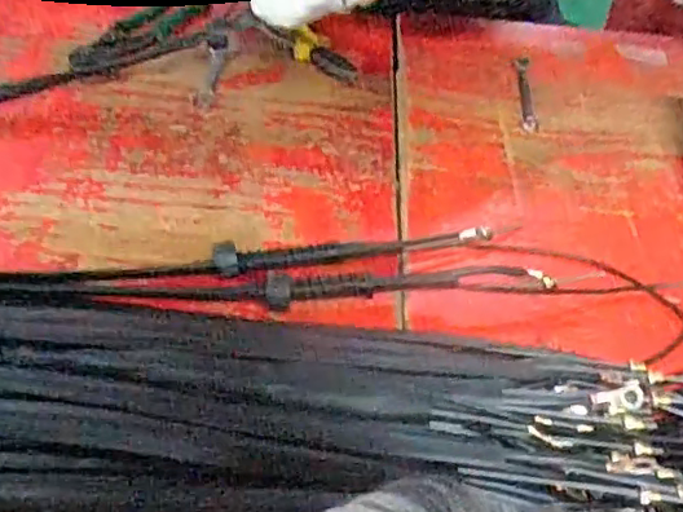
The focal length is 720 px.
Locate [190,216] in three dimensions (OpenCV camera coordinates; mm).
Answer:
(-142, -37, 676)

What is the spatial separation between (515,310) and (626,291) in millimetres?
105

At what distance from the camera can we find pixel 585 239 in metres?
0.71

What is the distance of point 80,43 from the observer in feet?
2.94

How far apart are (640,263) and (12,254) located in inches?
22.57

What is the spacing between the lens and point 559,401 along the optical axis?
49.7cm

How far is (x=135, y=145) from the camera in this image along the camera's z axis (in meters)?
0.76

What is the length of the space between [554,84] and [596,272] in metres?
0.34

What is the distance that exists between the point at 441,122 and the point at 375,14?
0.865 feet

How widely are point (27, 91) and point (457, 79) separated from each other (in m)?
0.52

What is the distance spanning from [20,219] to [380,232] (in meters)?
0.34

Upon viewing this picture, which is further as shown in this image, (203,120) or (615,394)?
(203,120)

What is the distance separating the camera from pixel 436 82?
898 millimetres

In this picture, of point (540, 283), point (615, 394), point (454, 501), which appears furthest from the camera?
point (540, 283)

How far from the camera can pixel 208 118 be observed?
799mm

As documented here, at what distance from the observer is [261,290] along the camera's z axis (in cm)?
58.1

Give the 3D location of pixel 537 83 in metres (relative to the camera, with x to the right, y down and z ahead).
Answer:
(0.243, -0.215, 0.914)

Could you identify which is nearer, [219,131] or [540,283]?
[540,283]

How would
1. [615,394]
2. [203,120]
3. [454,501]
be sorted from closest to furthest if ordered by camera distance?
[454,501]
[615,394]
[203,120]

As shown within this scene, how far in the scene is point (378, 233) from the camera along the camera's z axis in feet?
2.23

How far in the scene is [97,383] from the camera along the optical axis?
47.8 cm

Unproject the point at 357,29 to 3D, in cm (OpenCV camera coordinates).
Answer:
(2.1, -30.4, 97.1)

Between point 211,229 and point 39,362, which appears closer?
point 39,362
